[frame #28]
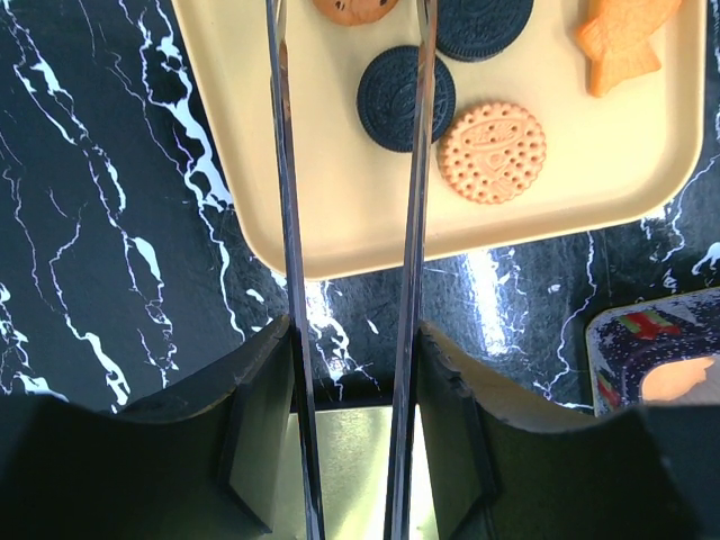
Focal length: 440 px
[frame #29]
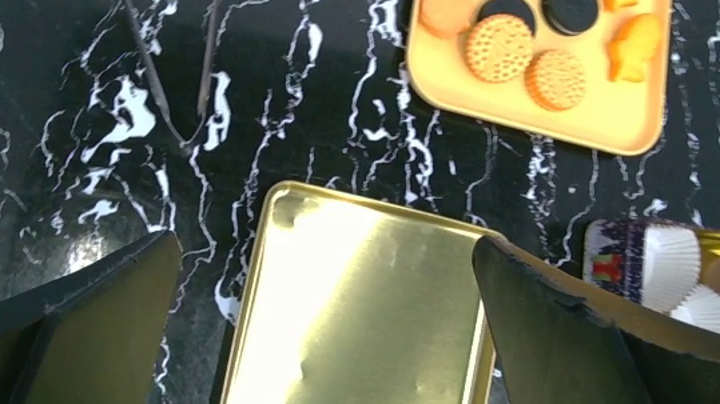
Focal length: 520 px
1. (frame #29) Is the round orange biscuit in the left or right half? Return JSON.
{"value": "right"}
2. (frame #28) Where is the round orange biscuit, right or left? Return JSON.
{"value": "right"}
